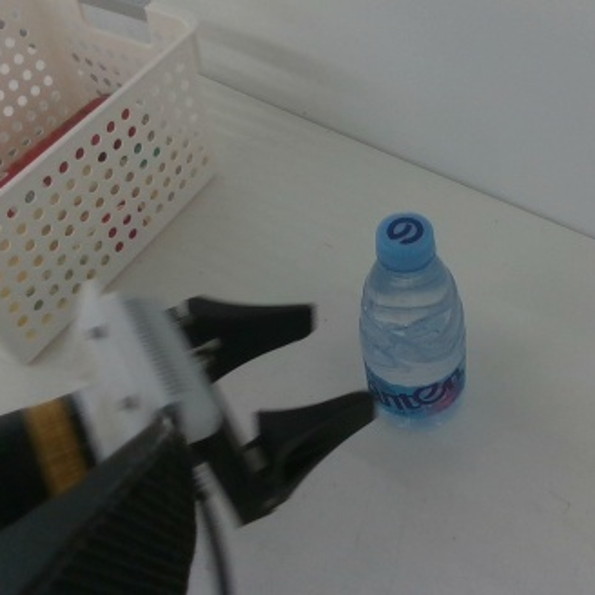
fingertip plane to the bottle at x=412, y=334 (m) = 0.33
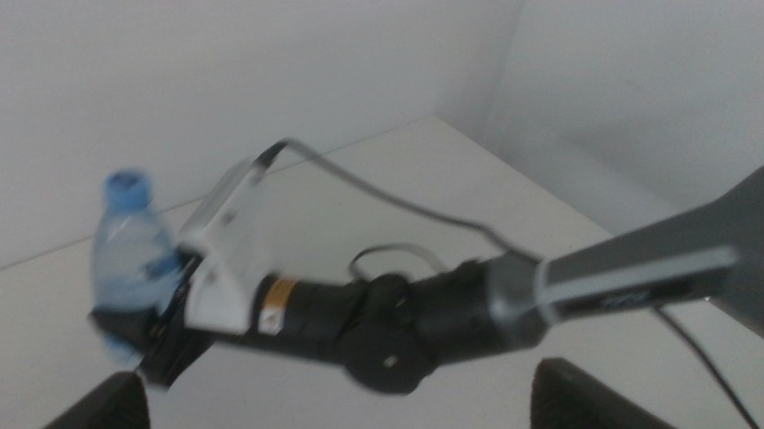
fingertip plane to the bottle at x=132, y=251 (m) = 0.29
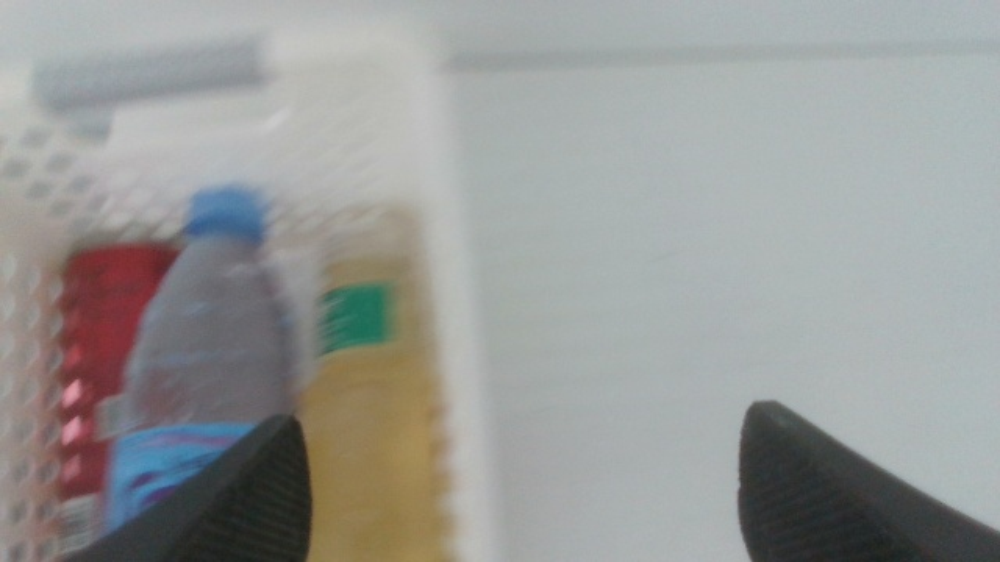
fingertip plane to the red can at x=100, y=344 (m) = 0.18
